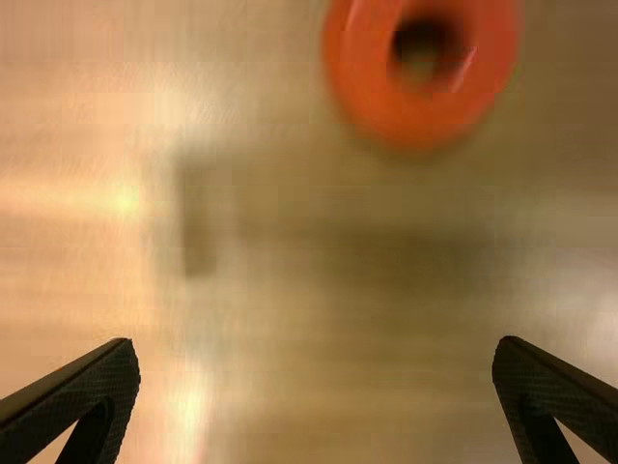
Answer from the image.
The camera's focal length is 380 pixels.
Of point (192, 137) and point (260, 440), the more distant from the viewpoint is point (260, 440).
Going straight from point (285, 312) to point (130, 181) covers 62 mm.
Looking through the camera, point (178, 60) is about 93 mm away.
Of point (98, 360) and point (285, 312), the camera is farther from point (285, 312).
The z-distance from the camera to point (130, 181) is 105 mm.
